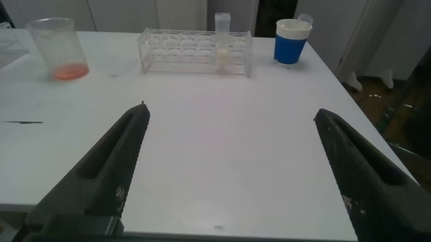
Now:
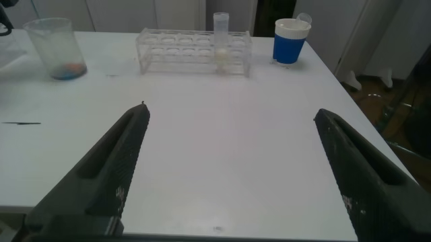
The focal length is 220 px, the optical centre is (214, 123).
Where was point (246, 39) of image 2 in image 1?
[247, 40]
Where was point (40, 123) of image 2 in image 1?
[42, 122]
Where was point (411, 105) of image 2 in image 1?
[412, 106]
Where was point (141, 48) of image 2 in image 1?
[142, 48]
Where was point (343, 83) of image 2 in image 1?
[344, 84]
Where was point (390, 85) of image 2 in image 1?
[391, 86]
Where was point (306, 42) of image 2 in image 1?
[307, 43]
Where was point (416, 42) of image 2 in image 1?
[417, 42]
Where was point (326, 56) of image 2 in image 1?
[327, 56]
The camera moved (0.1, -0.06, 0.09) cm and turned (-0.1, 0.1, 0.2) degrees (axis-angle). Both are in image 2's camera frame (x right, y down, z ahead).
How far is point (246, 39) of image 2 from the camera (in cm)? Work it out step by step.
Match in image 1: (247, 40)
Lens distortion: small
With the camera's turn undone = (247, 40) rotated by (0.1, -0.1, -0.2) degrees = (246, 39)
Parallax in x = 246 − 246 = 0 px, too small to triangulate
Depth ≈ 47.6 cm
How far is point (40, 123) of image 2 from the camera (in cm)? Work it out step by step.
Match in image 1: (42, 122)
Lens distortion: small
With the camera's turn undone = (42, 122) rotated by (0.1, -0.1, -0.2) degrees = (41, 122)
Parallax in x = 41 − 40 = 1 px, too small to triangulate
Depth ≈ 35.4 cm
